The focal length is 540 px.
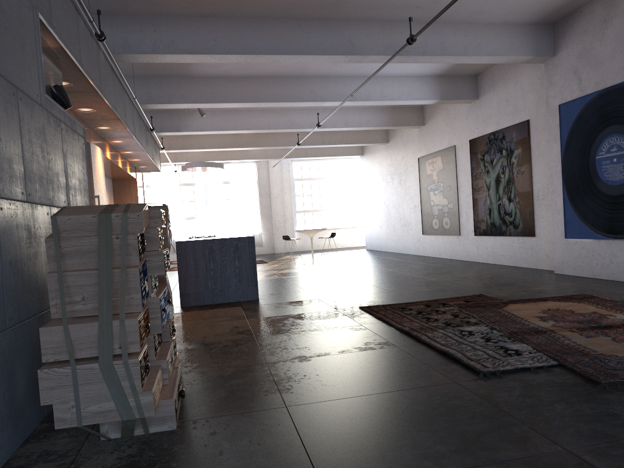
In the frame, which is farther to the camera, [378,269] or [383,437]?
[378,269]

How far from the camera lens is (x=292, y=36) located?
298 inches

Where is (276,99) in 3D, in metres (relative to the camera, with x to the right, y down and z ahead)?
(-1.12, -2.82, 10.43)

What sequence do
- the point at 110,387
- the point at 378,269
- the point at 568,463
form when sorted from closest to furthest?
the point at 568,463
the point at 110,387
the point at 378,269

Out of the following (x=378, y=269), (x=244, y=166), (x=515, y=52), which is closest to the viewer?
(x=515, y=52)

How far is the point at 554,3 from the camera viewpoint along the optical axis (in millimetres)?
7661

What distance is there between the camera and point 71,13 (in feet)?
16.2

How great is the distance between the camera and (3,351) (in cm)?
277

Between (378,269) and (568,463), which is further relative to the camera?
(378,269)

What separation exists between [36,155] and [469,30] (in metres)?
6.68

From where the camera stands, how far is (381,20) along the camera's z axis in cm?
785

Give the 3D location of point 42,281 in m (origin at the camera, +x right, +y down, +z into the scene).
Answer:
(-1.89, 0.23, 3.48)

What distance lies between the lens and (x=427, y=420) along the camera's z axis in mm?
2861

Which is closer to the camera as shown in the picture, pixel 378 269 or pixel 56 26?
pixel 56 26

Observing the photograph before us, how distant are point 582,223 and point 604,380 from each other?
18.1ft

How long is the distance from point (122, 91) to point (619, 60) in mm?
6987

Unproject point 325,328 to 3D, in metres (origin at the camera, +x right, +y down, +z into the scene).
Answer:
(-0.10, 0.85, 5.57)

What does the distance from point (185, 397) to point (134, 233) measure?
122cm

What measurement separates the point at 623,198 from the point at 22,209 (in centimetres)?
712

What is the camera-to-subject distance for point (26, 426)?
9.87 feet

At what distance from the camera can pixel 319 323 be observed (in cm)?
586

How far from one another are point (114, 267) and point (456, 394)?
211 cm

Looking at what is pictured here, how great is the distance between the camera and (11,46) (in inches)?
127
